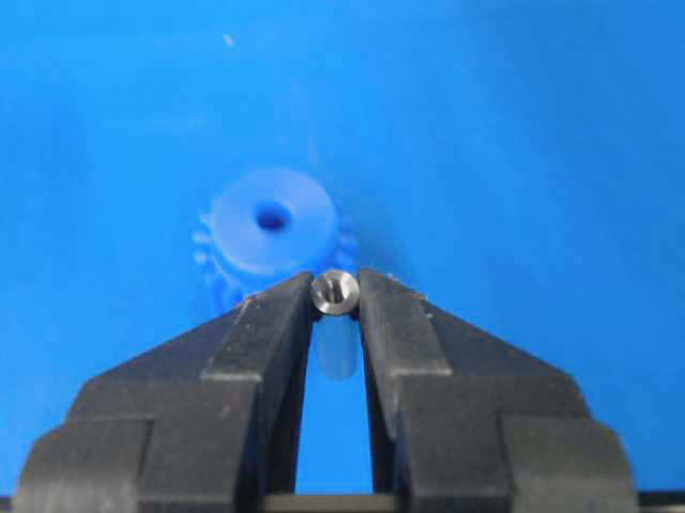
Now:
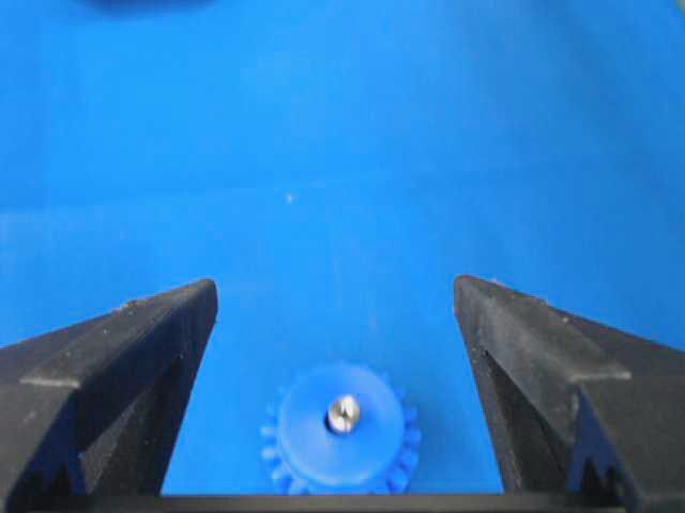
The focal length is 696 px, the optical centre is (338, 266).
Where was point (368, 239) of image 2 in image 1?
[307, 86]
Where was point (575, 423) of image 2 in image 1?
on the gripper
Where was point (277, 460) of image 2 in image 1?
[210, 263]
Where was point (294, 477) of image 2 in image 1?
[226, 277]
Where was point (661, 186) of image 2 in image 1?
[597, 40]
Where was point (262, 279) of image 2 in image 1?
[199, 121]
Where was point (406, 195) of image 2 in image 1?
[345, 47]
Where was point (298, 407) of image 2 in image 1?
[229, 208]
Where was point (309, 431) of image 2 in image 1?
[241, 227]
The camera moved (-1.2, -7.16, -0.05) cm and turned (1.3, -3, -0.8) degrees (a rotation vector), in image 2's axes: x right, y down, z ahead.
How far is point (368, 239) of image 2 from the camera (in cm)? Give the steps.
In image 1: (307, 86)
Lens distortion: small
Without the rotation = (307, 86) rotated by (-1.3, 3, 0.8) degrees = (346, 103)
Parallax in y = 103 - 239 = -136 px
Pixels from centre = 103 - 266 = -163 px
Depth = (focal length * move down - pixels from centre * move ahead) / parallax = (696 * (-7.16) - (-163) * (-0.05)) / (-136) = (-4983.36 - 8.15) / (-136) = -4991.51 / (-136) = 36.7 cm
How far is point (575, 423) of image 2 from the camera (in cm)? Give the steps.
In image 1: it moves with the camera, so can't triangulate
Estimated depth ~ 8.7 cm
